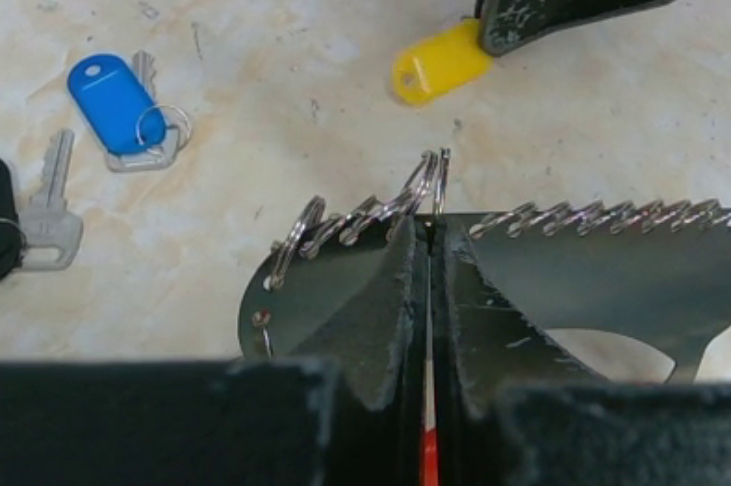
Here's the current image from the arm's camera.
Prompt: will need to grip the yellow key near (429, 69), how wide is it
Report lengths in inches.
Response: 0.8

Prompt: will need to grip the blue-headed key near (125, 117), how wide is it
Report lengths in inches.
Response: 0.8

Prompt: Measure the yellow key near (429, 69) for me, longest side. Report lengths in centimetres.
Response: 3.6

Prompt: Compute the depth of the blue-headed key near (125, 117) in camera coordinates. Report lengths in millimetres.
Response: 253

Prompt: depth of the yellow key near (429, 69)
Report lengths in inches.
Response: 10.6

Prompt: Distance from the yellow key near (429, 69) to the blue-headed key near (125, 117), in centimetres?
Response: 11.0

